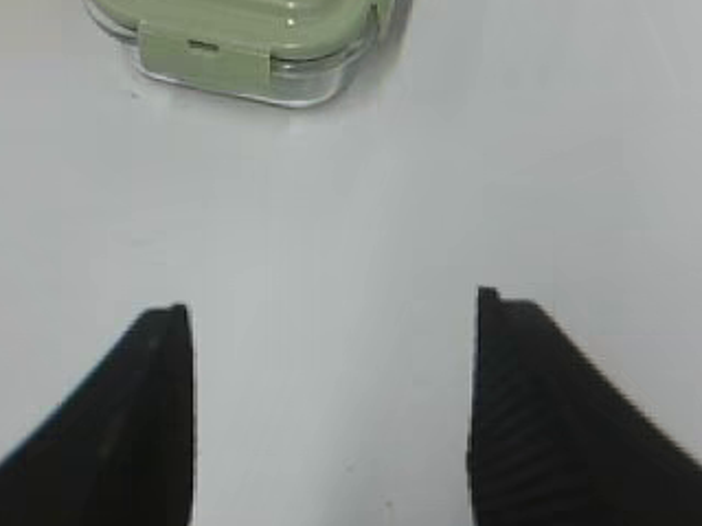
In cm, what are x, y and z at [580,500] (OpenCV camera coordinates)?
(1.7, 1.8, 8.4)

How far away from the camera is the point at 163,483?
0.103 metres

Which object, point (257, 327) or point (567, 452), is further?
point (257, 327)

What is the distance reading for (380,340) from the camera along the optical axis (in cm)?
36.4

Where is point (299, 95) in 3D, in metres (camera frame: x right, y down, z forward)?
(-0.018, -0.059, 0.375)

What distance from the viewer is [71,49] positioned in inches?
16.31

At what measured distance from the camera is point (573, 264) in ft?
1.243

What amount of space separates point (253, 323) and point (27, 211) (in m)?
0.092

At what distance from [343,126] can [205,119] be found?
5.2cm

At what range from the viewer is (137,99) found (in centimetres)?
40.5

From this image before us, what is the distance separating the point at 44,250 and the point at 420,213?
132mm

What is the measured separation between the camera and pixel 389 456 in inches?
13.62

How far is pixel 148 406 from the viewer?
0.096 meters

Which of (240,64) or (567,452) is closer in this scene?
(567,452)

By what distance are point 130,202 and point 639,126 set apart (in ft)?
0.630

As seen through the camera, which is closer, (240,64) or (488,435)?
(488,435)

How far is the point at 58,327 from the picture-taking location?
36.3cm

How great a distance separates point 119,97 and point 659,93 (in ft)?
0.681

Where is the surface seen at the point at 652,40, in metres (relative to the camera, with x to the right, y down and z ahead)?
(0.121, -0.089, 0.425)

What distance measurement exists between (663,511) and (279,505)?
0.268 m

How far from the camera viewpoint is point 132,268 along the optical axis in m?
0.373
